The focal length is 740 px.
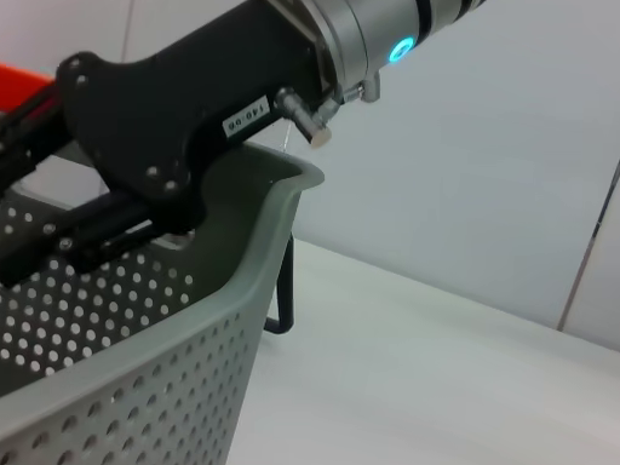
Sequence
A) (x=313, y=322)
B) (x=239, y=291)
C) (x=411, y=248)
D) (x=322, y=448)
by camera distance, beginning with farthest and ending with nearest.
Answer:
(x=411, y=248), (x=313, y=322), (x=322, y=448), (x=239, y=291)

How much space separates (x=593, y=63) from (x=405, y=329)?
35.8cm

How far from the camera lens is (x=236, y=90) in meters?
0.275

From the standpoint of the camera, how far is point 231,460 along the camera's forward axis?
0.436m

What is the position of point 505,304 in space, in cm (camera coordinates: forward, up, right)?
(87.8, -8.6, 23.1)

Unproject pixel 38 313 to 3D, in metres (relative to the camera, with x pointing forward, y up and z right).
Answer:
(0.401, -0.044, -0.147)

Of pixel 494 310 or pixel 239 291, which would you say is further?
pixel 494 310

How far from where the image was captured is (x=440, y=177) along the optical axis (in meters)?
0.882

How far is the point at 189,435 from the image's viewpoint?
26.8 cm

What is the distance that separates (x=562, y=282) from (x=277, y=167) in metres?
0.605

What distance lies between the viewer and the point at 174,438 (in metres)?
0.255

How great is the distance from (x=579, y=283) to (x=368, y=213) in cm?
25.8

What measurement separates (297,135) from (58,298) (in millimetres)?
574

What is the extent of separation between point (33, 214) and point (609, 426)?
1.611ft

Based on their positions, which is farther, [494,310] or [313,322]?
[494,310]

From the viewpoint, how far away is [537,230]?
85.2cm

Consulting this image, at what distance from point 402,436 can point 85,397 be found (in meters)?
0.366

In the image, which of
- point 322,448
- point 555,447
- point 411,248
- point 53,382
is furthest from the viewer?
point 411,248

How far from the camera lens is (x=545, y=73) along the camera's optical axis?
82.3 centimetres

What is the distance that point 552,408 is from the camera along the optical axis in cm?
63.1

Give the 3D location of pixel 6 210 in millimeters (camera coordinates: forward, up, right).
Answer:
(399, 12, -163)

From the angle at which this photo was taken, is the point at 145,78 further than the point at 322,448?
No

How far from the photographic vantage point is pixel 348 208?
0.929 m
